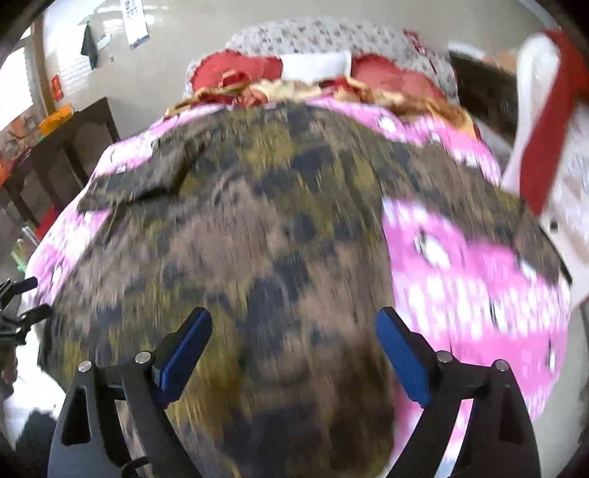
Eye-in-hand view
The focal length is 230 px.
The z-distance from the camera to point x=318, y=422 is 12 cm.
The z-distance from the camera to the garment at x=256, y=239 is 24 cm.
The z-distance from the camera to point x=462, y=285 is 18 cm.
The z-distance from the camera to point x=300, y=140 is 34 cm.
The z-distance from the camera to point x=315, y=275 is 20 cm.
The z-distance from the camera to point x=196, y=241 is 25 cm.
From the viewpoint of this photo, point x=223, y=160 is 36 cm away.
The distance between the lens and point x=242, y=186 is 31 cm.
